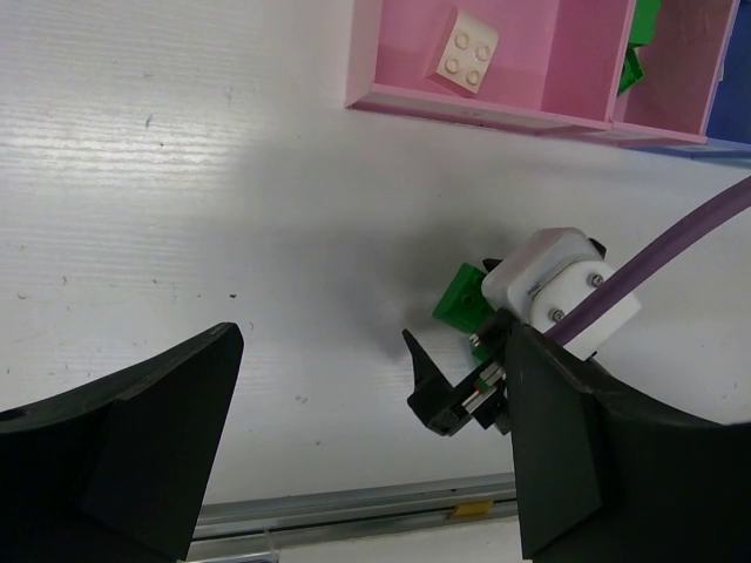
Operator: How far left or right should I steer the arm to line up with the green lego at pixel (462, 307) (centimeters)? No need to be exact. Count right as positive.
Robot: 7
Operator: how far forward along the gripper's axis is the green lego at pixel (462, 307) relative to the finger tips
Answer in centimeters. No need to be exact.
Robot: 12
